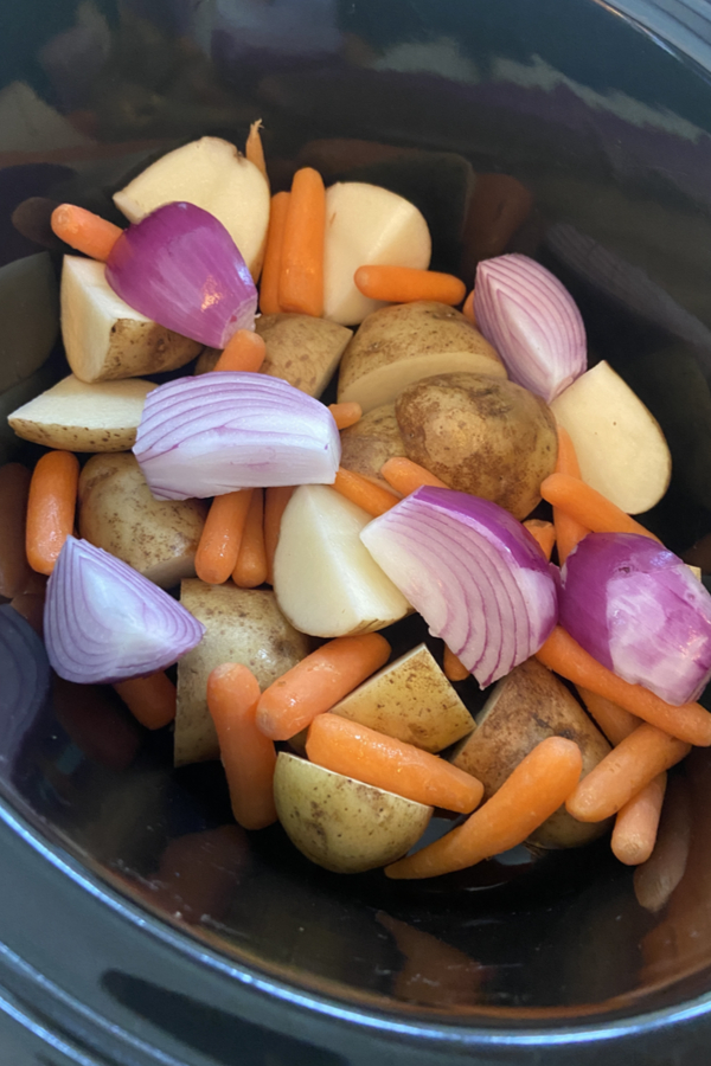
[request] Taking 13cm as the threshold, is the quartered onion near (232,437) beyond it from the camera?
a: No
b: Yes
[reply] b
[request] Checking: how far is the potato near (520,734) from the quartered onion near (232,437)?
a: 14.1cm
b: 22.8cm
[reply] a
[request] need distance the orange carrot near (501,813) to the white potato flesh near (207,191)
a: 12.2cm
b: 52.2cm
c: 25.2cm
d: 108.0cm
[reply] c
[request] Check: the potato near (520,734) nearer than 44cm to camera?
a: No
b: Yes
[reply] b
[request] camera to the white potato flesh near (207,191) distance pls
a: 34.9cm
b: 66.8cm
[reply] a
[request] From this vantage point, how far off is the orange carrot near (501,813)?
a: 11.7cm
b: 18.6cm
c: 29.5cm
[reply] c
